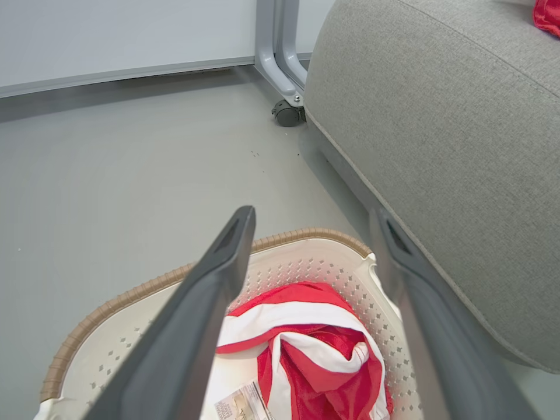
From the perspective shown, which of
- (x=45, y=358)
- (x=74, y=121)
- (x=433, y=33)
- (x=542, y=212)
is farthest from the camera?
(x=74, y=121)

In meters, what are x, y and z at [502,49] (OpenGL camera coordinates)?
(0.215, 0.155, -0.246)

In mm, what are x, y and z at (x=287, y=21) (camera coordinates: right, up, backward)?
(18, 451, -658)

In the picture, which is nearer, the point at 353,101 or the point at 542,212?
the point at 542,212

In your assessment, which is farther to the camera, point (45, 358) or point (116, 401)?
point (45, 358)

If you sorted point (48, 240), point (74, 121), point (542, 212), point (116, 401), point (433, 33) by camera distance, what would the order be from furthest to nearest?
1. point (74, 121)
2. point (48, 240)
3. point (433, 33)
4. point (542, 212)
5. point (116, 401)

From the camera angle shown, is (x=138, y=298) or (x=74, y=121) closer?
(x=138, y=298)

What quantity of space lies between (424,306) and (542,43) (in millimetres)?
335

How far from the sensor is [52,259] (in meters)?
0.419

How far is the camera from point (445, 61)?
275mm

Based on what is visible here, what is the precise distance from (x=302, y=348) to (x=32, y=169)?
0.541m

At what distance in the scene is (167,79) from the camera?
2.394 ft

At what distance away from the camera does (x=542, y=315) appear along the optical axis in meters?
0.245

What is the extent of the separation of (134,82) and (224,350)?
2.162 feet

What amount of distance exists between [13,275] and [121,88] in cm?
46.5

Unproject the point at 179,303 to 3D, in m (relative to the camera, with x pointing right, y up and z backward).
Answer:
(-0.024, -0.022, -0.071)

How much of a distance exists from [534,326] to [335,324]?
7.69 inches

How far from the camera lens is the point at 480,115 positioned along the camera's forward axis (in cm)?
25.2

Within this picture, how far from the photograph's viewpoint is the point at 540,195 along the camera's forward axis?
0.728 feet

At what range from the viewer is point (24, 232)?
43.8 centimetres

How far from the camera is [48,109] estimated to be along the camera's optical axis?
1.985 ft

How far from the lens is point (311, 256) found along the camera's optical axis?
336 millimetres

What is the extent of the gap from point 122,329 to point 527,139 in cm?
39.3
